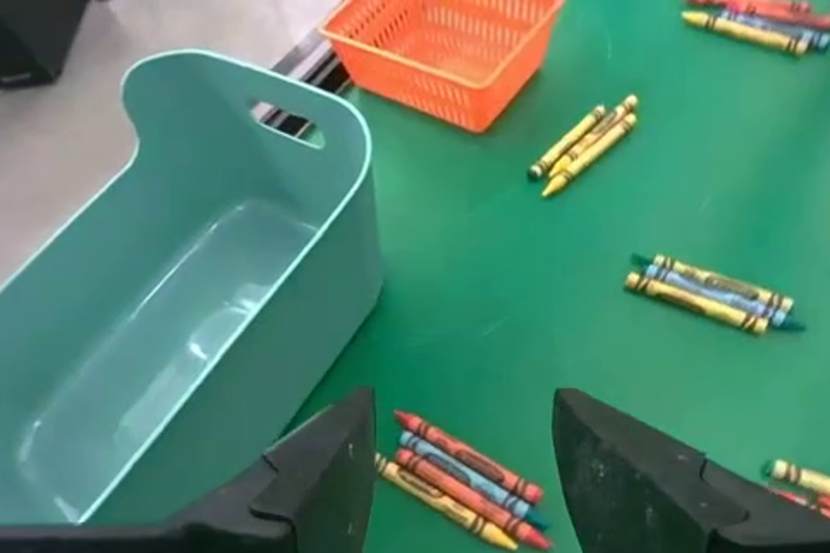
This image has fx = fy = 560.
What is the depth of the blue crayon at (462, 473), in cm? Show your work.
Real size ≈ 9.0 cm
Edge pixels: (400, 435), (547, 524)
Size in the image = √((547 − 400)² + (524 − 435)²) = 172 px
Depth = focal length × real size ÷ size in the image = 560 × 9.0 ÷ 172 = 29.3 cm
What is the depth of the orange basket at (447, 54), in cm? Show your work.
Real size ≈ 14.6 cm
Edge pixels: (346, 66), (538, 66)
Size in the image = 538 − 346 = 192 px
Depth = focal length × real size ÷ size in the image = 560 × 14.6 ÷ 192 = 42.6 cm
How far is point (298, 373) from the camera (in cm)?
29.9
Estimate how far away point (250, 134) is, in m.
0.353
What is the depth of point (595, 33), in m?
0.448
